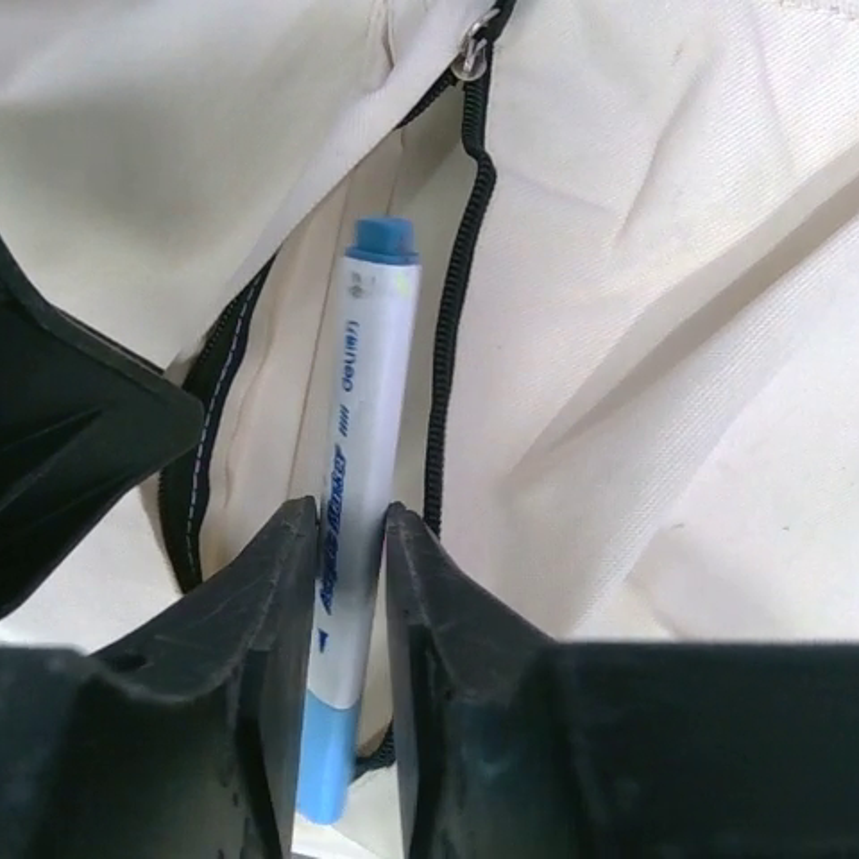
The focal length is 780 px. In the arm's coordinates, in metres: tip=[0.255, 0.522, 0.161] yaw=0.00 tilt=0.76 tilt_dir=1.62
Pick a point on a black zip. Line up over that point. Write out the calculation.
Black zip: pixel (460, 269)
Going straight down, the gripper lands at: (346, 519)
Error right in the picture ≈ 0.023 m
Error up in the picture ≈ 0.050 m
Picture right, in the arm's axes = (cos(yaw), sin(yaw)) = (cos(0.00), sin(0.00)) = (1.000, 0.000)
Picture up, in the arm's axes = (-sin(yaw), cos(yaw)) = (0.000, 1.000)
Move = error right × picture right + error up × picture up = 0.023 × (1.000, 0.000) + 0.050 × (0.000, 1.000) = (0.023, 0.050) m
Target = tip + move = (0.255, 0.522) + (0.023, 0.050) = (0.278, 0.572) m
Length of the move = √(0.023² + 0.050²) = 0.055 m
Lined up to begin with (within 0.02 m)? 0.055 ≥ 0.02, so no
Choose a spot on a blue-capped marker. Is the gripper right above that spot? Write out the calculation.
Blue-capped marker: pixel (365, 385)
Going straight down, the gripper lands at: (346, 519)
Error right in the picture ≈ 0.004 m
Error up in the picture ≈ 0.026 m
Picture right, in the arm's axes = (cos(yaw), sin(yaw)) = (cos(0.00), sin(0.00)) = (1.000, 0.000)
Picture up, in the arm's axes = (-sin(yaw), cos(yaw)) = (0.000, 1.000)
Move = error right × picture right + error up × picture up = 0.004 × (1.000, 0.000) + 0.026 × (0.000, 1.000) = (0.004, 0.026) m
Target = tip + move = (0.255, 0.522) + (0.004, 0.026) = (0.259, 0.548) m
Length of the move = √(0.004² + 0.026²) = 0.026 m
Lined up (within 0.02 m)? 0.026 ≥ 0.02, so no
